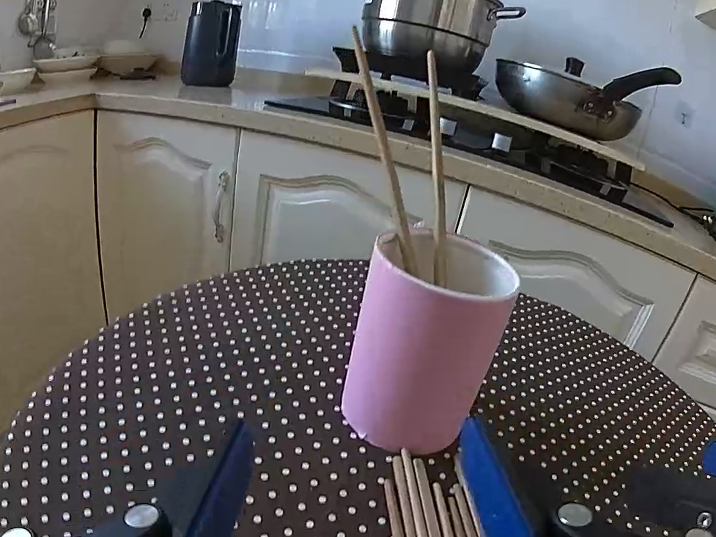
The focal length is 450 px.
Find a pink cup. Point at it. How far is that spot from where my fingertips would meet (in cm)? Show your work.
Where the fingertips would meet: at (354, 429), depth ≈ 13.1 cm
Pink cup: at (426, 342), depth ≈ 21.8 cm
Forward = object depth − fingertip depth = 21.8 − 13.1 = 8.7 cm
Right of the fingertips ≈ 3.5 cm
Down from the fingertips ≈ -2.0 cm
Straight-line distance = √(forward² + right² + down²) = √(8.7² + 3.5² + (-2.0)²) = 9.6 cm
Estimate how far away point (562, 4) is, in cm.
88.8
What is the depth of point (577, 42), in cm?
92.3
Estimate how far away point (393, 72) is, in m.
0.766
